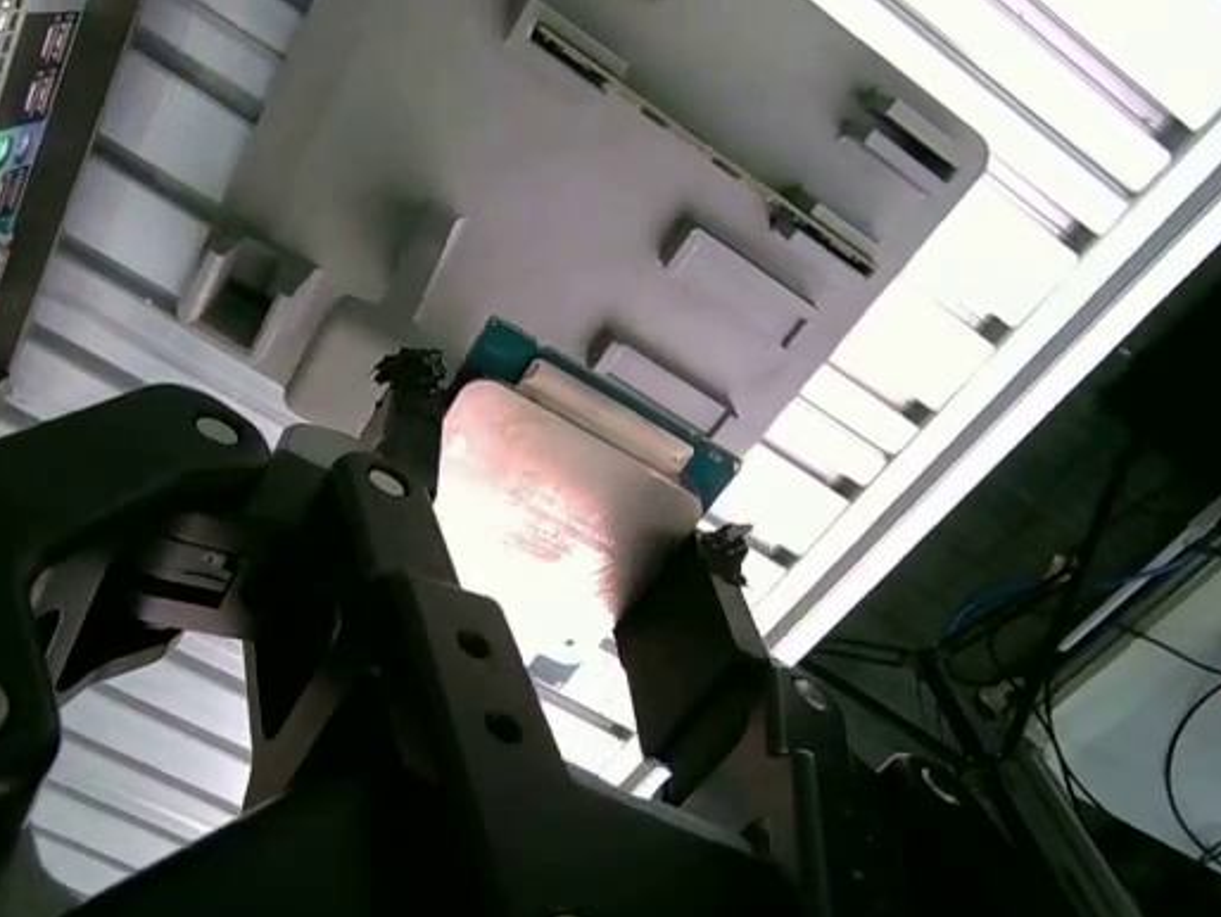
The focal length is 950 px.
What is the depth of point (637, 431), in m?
0.140
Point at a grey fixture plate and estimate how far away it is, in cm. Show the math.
Position in the image: (419, 117)
Opposite edges: (241, 222), (939, 222)
Span in the image = 939 - 241 = 698 px
Physical span: about 24.7 cm
Depth = focal length * physical span / span in the image = 950 * 24.7 / 698 = 33.6 cm
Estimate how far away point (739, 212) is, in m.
0.328
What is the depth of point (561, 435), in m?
0.137
